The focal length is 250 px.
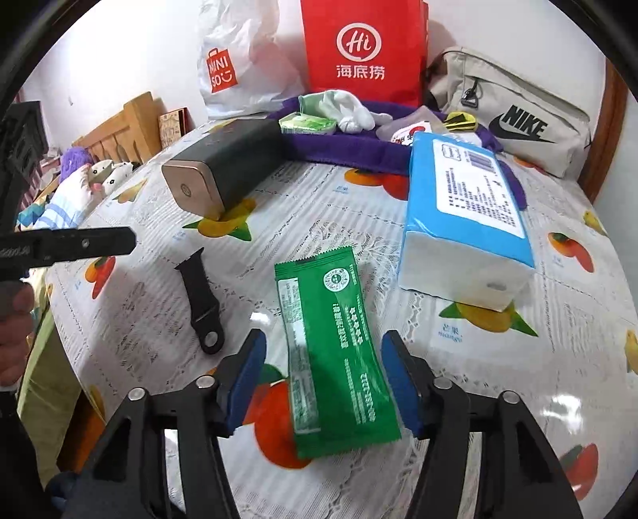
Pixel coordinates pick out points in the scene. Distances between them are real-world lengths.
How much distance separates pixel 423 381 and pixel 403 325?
0.244 feet

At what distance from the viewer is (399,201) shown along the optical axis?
226mm

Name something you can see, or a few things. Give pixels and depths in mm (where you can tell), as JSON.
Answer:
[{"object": "beige Nike pouch", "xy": [518, 120]}, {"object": "green sachet", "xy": [335, 359], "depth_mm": 132}, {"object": "green tissue packet", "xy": [307, 124], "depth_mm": 303}, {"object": "blue tissue pack", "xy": [467, 224], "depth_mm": 122}]

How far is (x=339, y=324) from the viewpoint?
0.468 ft

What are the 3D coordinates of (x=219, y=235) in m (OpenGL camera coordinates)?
(-0.097, 0.033, -0.211)

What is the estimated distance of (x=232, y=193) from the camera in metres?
0.224

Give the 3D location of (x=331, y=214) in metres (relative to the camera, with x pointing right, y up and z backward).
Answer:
(0.006, 0.052, -0.219)

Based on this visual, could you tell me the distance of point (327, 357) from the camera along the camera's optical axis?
0.133m

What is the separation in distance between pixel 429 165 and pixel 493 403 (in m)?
0.162

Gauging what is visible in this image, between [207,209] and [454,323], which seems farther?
[207,209]

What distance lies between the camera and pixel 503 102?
10.26 inches

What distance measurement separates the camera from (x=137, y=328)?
0.496 feet

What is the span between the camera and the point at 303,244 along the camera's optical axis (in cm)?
19.7

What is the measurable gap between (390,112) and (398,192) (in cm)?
23.9

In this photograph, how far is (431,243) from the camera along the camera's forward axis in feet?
0.408

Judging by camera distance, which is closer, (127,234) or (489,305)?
(127,234)

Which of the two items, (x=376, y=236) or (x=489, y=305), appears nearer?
(x=489, y=305)

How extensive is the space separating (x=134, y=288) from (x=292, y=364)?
16.4 centimetres
